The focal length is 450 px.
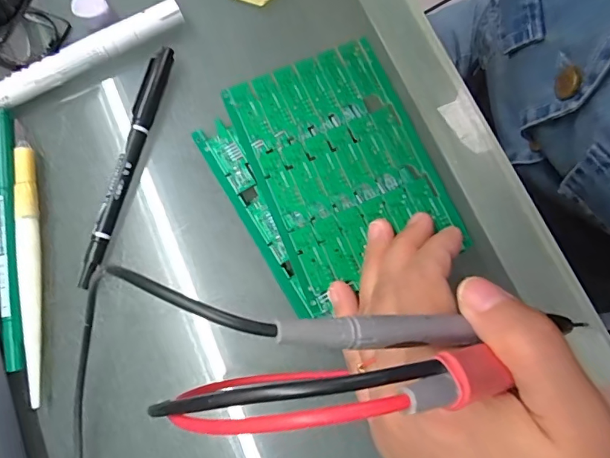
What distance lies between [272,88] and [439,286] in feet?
0.470

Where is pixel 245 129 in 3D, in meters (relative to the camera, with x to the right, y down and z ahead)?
(-0.032, -0.054, 0.240)

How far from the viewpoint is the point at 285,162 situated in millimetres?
235

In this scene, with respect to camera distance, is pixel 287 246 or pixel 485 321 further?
pixel 287 246

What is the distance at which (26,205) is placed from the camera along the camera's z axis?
0.236m

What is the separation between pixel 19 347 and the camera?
22.1 cm

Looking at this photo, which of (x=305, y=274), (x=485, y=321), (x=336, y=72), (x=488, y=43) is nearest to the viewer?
(x=485, y=321)

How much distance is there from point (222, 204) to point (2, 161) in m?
0.120

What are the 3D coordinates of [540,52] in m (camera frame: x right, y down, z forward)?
(0.133, -0.099, 0.252)

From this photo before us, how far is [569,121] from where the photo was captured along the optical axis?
0.250 meters

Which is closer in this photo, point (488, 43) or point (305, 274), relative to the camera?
point (305, 274)

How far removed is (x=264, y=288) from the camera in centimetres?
22.9

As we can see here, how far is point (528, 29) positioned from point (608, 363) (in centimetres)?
18.6

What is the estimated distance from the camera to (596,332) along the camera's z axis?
9.07 inches

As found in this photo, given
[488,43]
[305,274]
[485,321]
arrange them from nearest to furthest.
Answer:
[485,321]
[305,274]
[488,43]

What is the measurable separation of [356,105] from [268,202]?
2.82 inches

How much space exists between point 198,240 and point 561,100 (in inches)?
8.40

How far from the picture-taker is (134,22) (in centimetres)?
25.6

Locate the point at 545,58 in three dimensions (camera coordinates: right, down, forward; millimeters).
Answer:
(135, -96, 251)

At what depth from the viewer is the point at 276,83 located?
0.246 metres

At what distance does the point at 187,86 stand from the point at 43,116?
8.4 cm

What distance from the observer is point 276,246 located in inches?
8.91
